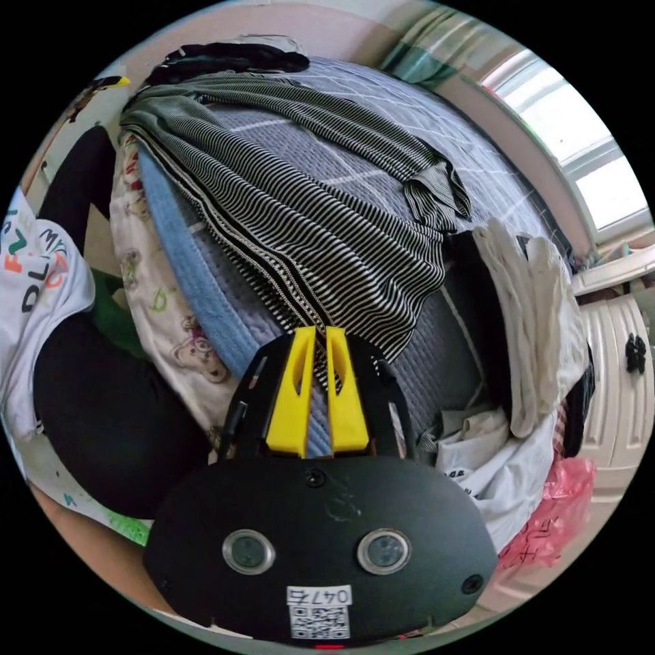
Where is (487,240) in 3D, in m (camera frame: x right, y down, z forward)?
(0.192, -0.110, 0.169)

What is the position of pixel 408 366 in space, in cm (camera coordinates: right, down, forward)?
(7.9, 3.4, 18.0)

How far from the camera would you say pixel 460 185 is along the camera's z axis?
0.820ft

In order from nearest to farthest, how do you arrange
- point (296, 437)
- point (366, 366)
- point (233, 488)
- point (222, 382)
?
point (233, 488) < point (296, 437) < point (366, 366) < point (222, 382)

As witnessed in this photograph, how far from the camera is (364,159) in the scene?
8.24 inches

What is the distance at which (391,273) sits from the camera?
0.17 meters

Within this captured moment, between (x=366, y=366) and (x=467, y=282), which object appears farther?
(x=467, y=282)

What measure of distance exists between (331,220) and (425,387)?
190mm

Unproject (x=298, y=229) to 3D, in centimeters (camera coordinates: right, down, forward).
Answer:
(-2.6, -8.6, 14.7)

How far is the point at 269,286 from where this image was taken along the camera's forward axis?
145 mm

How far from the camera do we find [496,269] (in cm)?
16.6

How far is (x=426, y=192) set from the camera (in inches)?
8.45

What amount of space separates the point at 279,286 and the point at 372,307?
78 mm

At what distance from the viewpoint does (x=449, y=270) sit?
0.701 feet

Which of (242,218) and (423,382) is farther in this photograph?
(423,382)

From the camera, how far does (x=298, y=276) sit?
0.15m

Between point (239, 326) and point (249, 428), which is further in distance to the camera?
point (239, 326)

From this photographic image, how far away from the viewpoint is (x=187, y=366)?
13.0cm

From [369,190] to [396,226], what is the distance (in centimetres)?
6.8

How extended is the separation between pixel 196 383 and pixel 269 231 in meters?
0.14

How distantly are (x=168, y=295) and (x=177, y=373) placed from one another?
2.71 inches

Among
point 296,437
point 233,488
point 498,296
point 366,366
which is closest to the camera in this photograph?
point 233,488

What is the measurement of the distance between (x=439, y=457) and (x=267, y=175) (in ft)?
1.08
